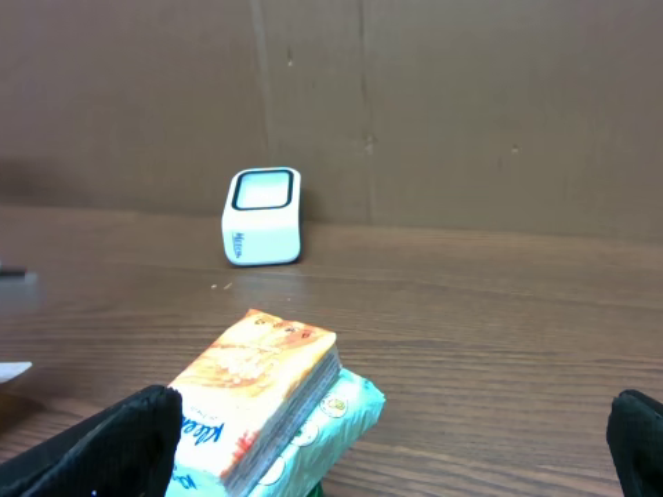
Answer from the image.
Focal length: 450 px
end effector to the pale green plastic packet axial (centimetres): 7.6
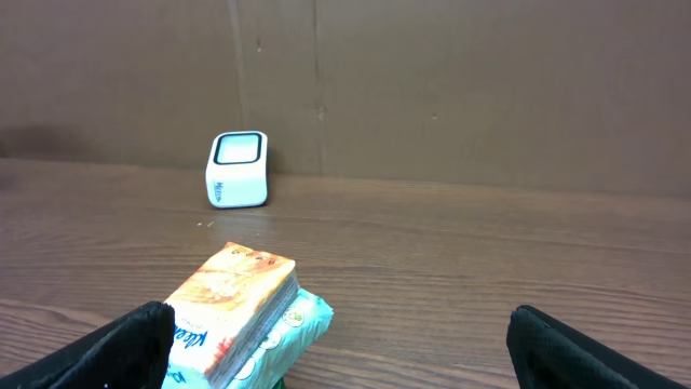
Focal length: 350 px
end effector to the pale green plastic packet axial (centimetres): 7.6
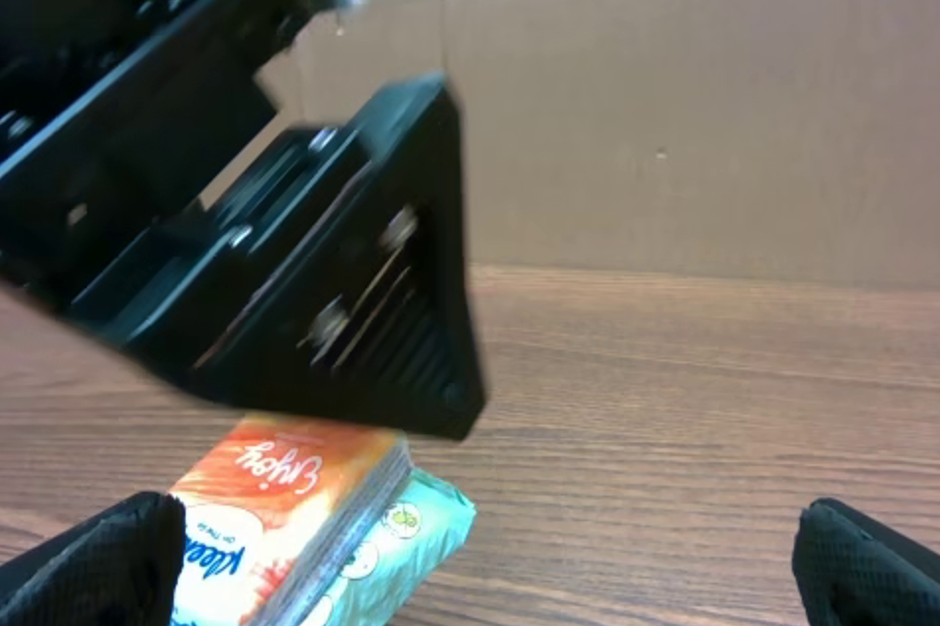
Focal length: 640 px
end effector to the pale green plastic packet axial (centimetres): 7.6
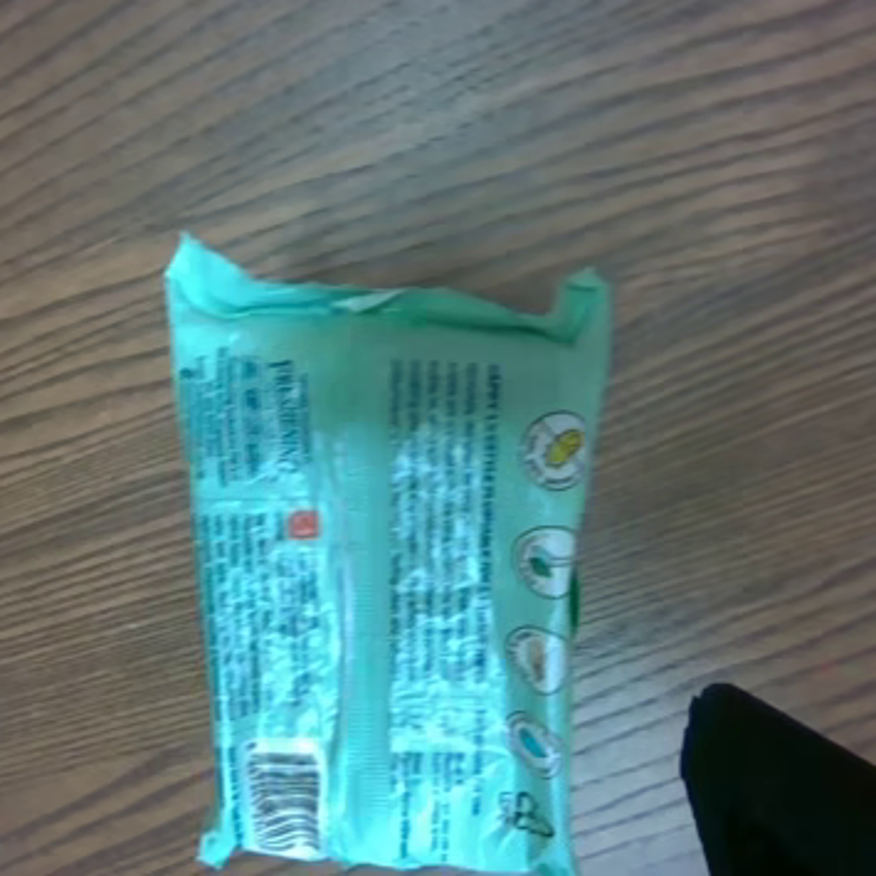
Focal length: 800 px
end effector to the teal packet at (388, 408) axial (centimetres): 4.9
